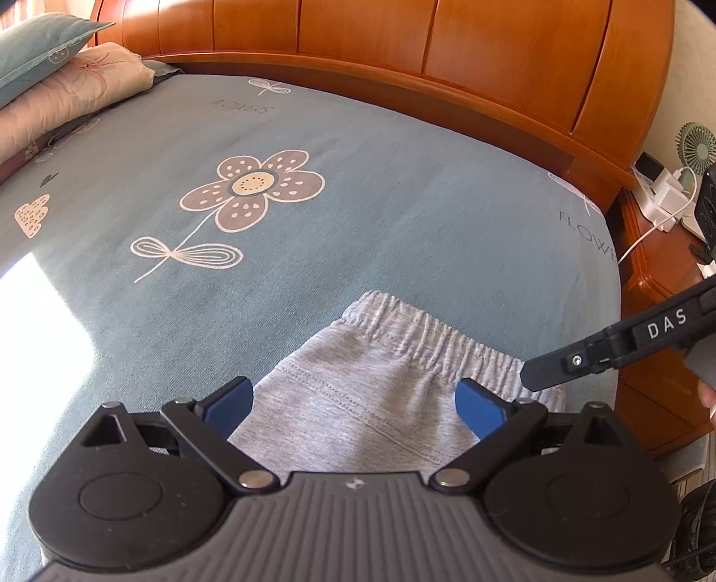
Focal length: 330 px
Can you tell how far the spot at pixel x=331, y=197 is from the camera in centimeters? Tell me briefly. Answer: Close to 33.8cm.
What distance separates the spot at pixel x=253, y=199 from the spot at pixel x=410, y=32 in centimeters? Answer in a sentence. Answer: They're about 38.2cm apart.
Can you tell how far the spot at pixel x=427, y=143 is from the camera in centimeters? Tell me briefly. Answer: Roughly 43.1cm.
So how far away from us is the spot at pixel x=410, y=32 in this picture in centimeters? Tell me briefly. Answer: About 40.0cm from the camera.
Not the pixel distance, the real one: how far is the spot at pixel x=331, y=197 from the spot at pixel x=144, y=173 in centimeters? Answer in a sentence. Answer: It comes to 26.5cm.
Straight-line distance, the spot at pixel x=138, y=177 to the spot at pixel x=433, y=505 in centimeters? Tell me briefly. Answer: 47.5cm or so.
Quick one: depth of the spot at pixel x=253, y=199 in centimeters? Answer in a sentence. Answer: The camera is 33.4cm from the spot at pixel x=253, y=199.
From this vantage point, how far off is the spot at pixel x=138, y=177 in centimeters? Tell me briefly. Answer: Estimated at 35.5cm.
